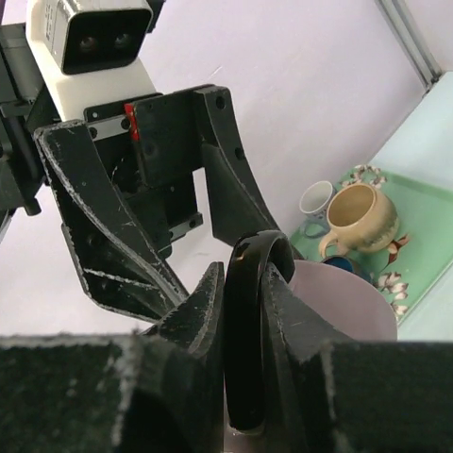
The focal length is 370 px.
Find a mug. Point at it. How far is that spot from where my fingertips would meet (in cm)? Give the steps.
Where the fingertips would meet: at (243, 270), depth ≈ 14.9 cm
Mug: at (316, 197), depth ≈ 65.4 cm
Ahead = object depth - fingertip depth = 65.4 - 14.9 = 50.5 cm
Right of the fingertips ≈ 12.5 cm
Down from the fingertips ≈ -7.2 cm
Distance = √(ahead² + right² + down²) = √(50.5² + 12.5² + (-7.2)²) = 52.5 cm
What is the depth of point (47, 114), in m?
0.229
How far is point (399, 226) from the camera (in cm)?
58.8
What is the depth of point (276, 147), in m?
0.726
